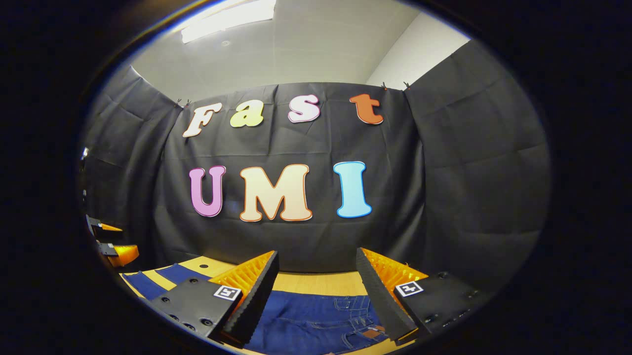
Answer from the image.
> So how far away from us is pixel 415,176 in this picture (inches)?
29.0
> Pixel 314,98 — depth (inches)?
31.0
> Depth estimate for pixel 268,113, please. Report lengths in inches.
29.7
> Find the real distance, not the image one, between pixel 314,98 and pixel 297,169. Report lengths in inches.
19.4
> Pixel 312,242: less than 10 inches from camera?
no
> Can you tell how far pixel 241,124 is from the camera (inches)?
28.9
